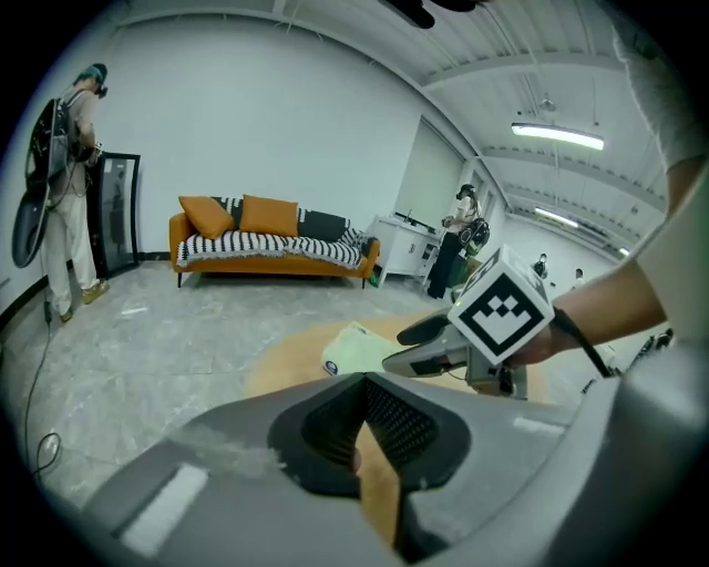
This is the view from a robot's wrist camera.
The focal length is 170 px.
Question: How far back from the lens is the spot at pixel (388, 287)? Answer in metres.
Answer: 2.041

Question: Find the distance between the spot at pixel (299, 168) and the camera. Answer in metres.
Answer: 1.424

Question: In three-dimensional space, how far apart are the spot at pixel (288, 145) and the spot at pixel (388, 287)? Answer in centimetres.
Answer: 190.2

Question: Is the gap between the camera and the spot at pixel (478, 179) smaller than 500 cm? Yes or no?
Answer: Yes.

